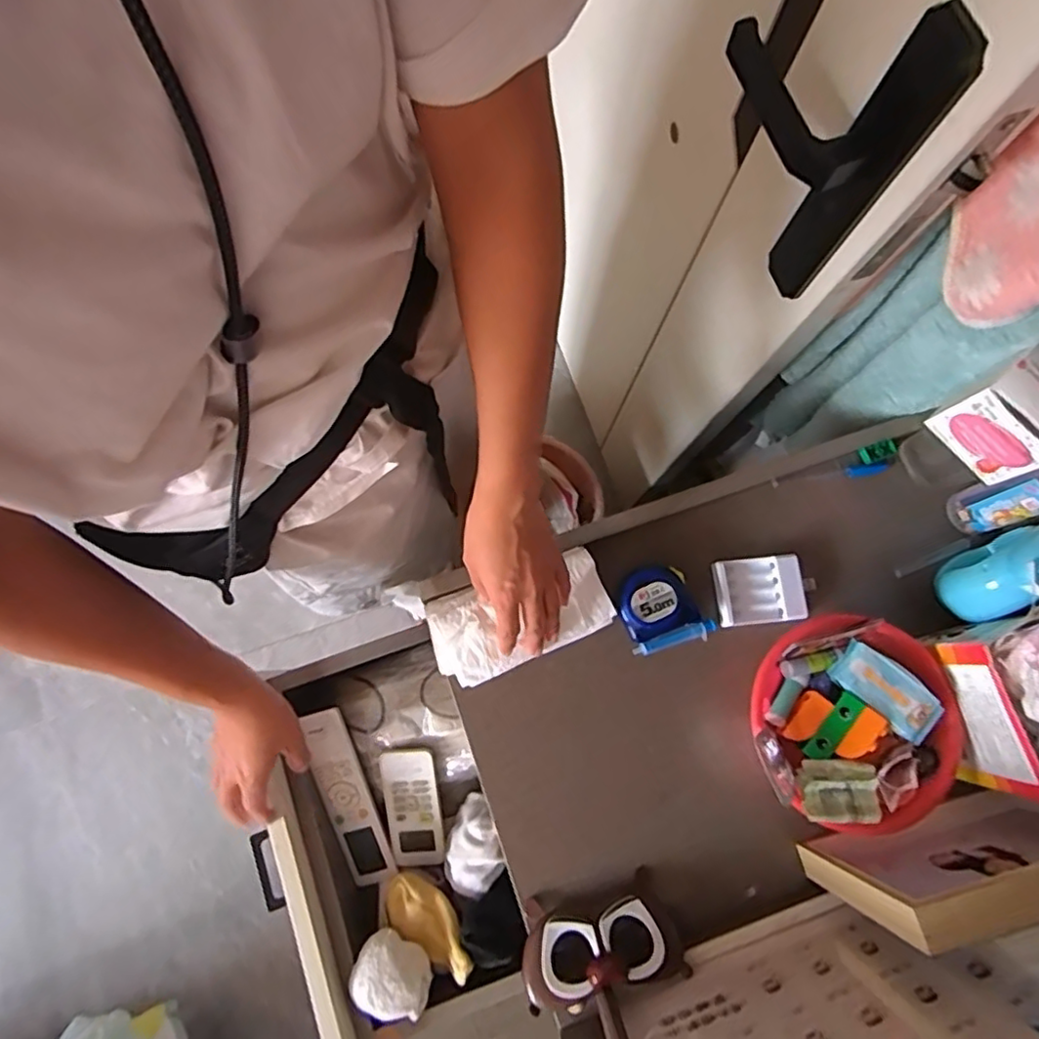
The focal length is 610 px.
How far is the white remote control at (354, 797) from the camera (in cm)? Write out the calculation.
Edge pixels: (314, 713), (379, 884)
Actual span across the view ≈ 18.7 cm
Span in the image = √((379 − 314)² + (884 − 713)²) = 183 px
Depth = focal length × actual span / span in the image = 610 × 18.7 / 183 = 62.3 cm
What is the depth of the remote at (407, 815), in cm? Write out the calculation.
Edge pixels: (403, 748), (420, 867)
Actual span across the view ≈ 12.2 cm
Span in the image = √((420 − 403)² + (867 − 748)²) = 120 px
Depth = focal length × actual span / span in the image = 610 × 12.2 / 120 = 62.0 cm
